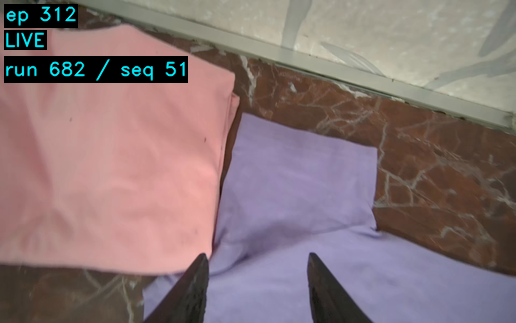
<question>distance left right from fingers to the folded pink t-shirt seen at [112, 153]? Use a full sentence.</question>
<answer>To be in line with the folded pink t-shirt seen at [112, 153], the fingertips should slide 12.3 centimetres left.</answer>
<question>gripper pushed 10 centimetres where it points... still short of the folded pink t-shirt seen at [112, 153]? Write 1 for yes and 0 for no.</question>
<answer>0</answer>
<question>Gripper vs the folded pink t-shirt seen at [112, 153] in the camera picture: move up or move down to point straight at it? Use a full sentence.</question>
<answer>In my own camera frame, to point at the folded pink t-shirt seen at [112, 153] I have to go up.</answer>
